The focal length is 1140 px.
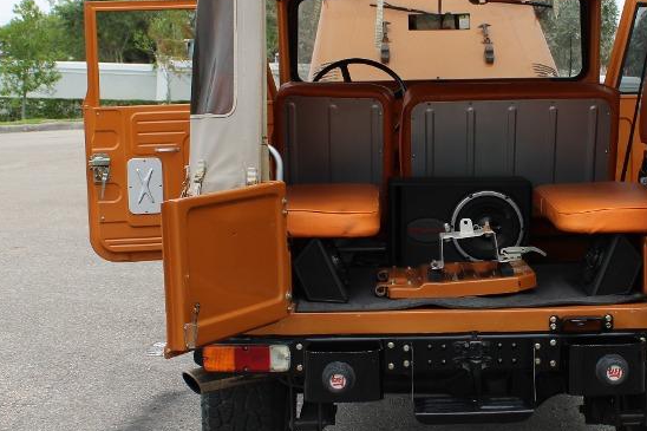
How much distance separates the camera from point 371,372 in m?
4.03

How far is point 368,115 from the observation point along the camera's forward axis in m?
5.29

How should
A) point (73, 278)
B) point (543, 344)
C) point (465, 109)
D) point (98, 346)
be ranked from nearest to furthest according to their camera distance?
point (543, 344) < point (465, 109) < point (98, 346) < point (73, 278)

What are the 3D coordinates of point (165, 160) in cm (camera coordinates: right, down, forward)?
(-72, -26, 535)

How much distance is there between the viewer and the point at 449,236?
454 centimetres

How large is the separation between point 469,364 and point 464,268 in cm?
58

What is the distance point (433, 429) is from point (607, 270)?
1.49 meters

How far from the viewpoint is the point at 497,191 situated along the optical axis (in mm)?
4696

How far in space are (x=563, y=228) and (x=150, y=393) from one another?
2.75m

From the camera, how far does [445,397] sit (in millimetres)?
4162

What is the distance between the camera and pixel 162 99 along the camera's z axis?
36687 mm

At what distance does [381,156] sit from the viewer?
17.4ft

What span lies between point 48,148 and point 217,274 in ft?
65.4

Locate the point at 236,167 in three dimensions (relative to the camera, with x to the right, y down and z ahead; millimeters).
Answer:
(-314, -179, 4226)

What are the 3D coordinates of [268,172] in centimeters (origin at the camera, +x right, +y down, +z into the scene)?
(-20, -16, 438)

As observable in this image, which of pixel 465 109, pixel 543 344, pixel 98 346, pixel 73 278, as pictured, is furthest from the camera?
pixel 73 278

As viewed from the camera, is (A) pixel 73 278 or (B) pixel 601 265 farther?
(A) pixel 73 278

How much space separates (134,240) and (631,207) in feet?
7.81

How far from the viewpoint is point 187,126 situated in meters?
5.36

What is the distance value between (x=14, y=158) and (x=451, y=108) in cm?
1617

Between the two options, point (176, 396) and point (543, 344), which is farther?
point (176, 396)

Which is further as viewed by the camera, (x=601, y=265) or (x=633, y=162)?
(x=633, y=162)

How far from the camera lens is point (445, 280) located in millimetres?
4416
